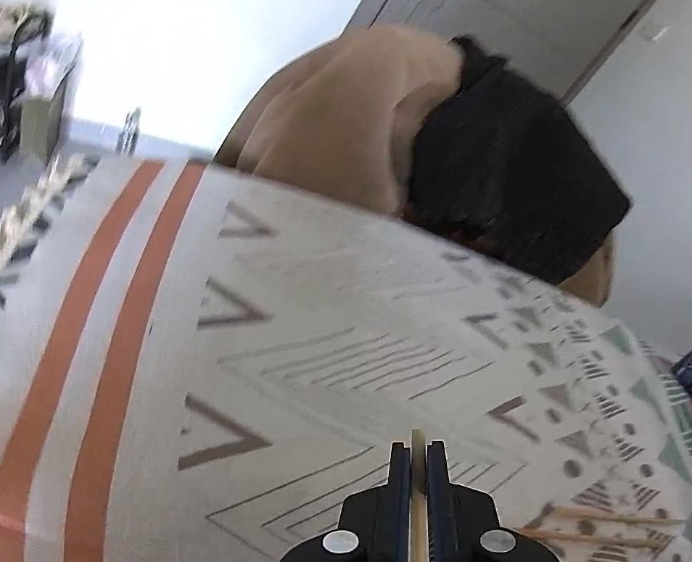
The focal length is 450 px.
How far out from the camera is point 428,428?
24.7 cm

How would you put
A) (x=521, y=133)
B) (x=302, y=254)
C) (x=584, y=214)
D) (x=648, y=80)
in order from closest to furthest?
(x=302, y=254) → (x=521, y=133) → (x=584, y=214) → (x=648, y=80)

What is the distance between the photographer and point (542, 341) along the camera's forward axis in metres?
0.381

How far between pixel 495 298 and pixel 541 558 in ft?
1.151

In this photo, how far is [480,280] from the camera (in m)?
0.405

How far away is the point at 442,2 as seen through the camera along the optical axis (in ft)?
4.155

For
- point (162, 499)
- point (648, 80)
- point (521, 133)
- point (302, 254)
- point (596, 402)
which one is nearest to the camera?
point (162, 499)

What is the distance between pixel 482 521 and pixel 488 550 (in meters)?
0.014

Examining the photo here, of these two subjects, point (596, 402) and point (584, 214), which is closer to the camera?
point (596, 402)

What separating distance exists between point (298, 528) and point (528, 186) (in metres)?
0.434

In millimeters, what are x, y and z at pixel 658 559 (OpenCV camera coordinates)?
(246, 218, 238)

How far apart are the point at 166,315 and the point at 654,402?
502 mm

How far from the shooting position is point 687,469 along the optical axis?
0.347m

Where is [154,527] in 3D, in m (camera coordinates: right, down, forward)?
(-0.079, 0.092, 0.145)

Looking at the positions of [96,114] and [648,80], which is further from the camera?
[96,114]

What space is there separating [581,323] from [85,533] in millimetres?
496

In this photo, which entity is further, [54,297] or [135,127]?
[135,127]

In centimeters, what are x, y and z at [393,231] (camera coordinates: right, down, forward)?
(4.1, -4.4, 39.4)

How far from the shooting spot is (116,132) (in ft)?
4.810

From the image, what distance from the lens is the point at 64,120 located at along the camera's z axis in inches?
54.55

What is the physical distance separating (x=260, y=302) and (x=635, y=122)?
57.93 inches

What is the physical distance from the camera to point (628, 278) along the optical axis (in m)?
1.114

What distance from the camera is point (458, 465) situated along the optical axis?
236 millimetres
